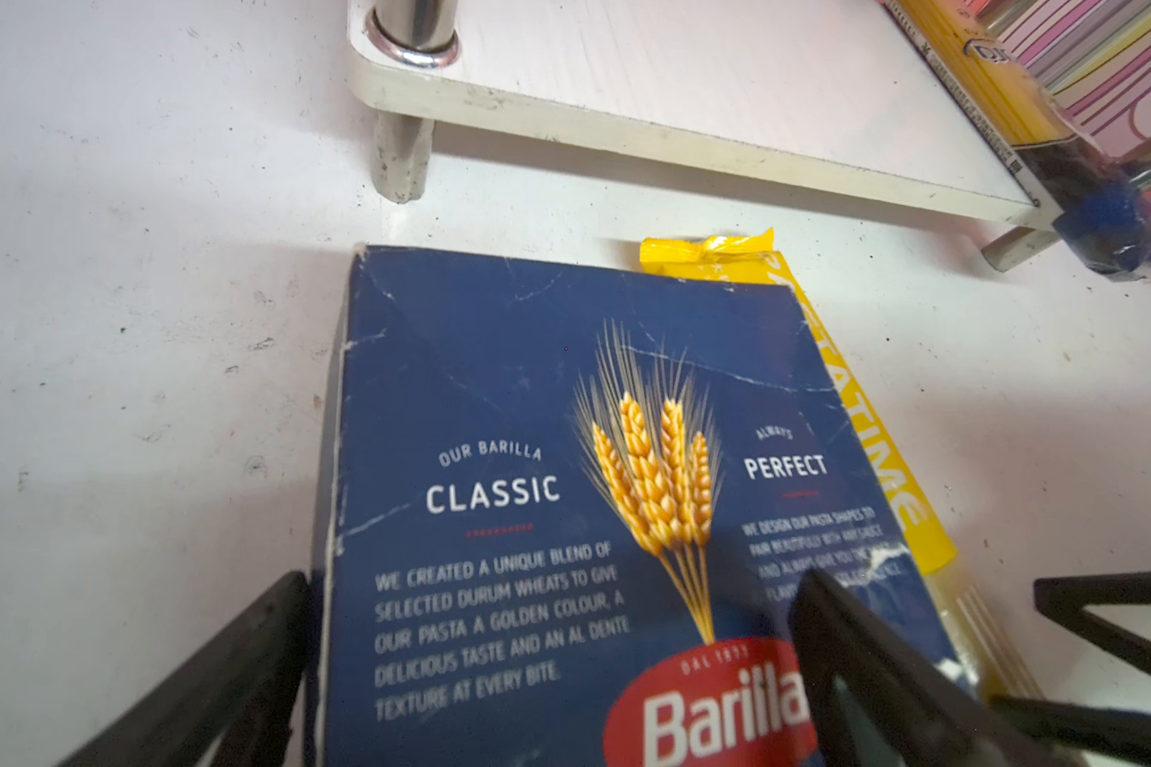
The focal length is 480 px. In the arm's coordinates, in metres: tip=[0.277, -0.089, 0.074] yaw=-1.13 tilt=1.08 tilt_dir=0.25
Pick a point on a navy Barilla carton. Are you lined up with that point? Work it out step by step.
Navy Barilla carton: pixel (599, 467)
Going straight down, the gripper lands at: (545, 606)
Gap right in the picture: about 0.011 m
Gap up in the picture: about 0.027 m
Picture right, in the arm's axes = (cos(yaw), sin(yaw)) = (cos(-1.13), sin(-1.13)) = (0.427, -0.904)
Picture up, in the arm's axes = (-sin(yaw), cos(yaw)) = (0.904, 0.427)
Move = gap right * picture right + gap up * picture up = 0.011 * (0.427, -0.904) + 0.027 * (0.904, 0.427) = (0.029, 0.002) m
Target = tip + move = (0.277, -0.089) + (0.029, 0.002) = (0.306, -0.087) m
Distance to move = sqrt(0.029^2 + 0.002^2) = 0.029 m
Lined up (within 0.02 m)? 0.029 >= 0.02, so no
